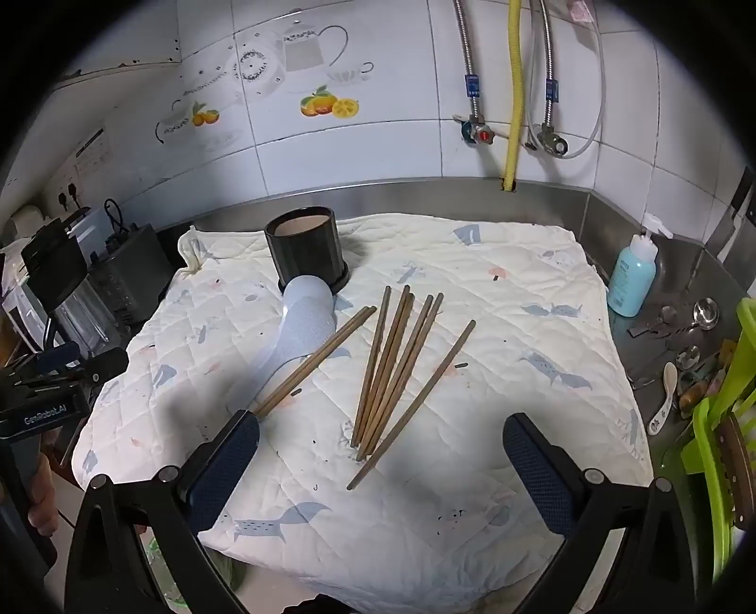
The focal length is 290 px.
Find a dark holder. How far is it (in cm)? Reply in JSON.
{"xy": [303, 237], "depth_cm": 35.1}
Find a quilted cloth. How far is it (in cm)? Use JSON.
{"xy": [442, 525], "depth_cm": 18.5}
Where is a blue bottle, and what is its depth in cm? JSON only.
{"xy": [626, 280], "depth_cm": 30.4}
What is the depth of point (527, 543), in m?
0.158
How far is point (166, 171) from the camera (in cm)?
43.5
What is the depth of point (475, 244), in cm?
46.8
